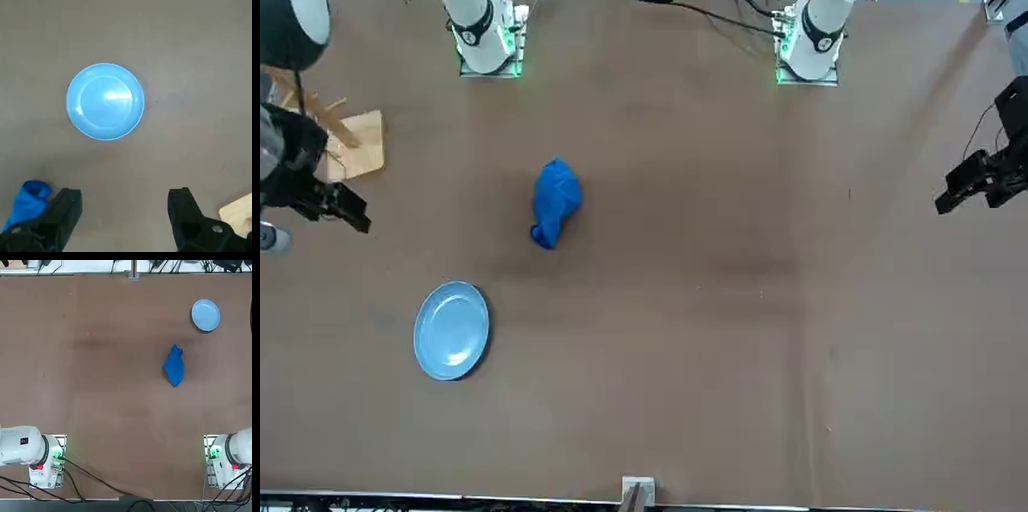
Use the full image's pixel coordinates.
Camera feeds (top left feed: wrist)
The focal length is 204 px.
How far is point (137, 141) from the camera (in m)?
0.568
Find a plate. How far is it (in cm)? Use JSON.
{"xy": [106, 101], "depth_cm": 53.9}
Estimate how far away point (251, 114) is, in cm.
59.5
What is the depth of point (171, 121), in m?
0.572
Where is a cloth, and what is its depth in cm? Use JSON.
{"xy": [26, 203], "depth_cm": 50.8}
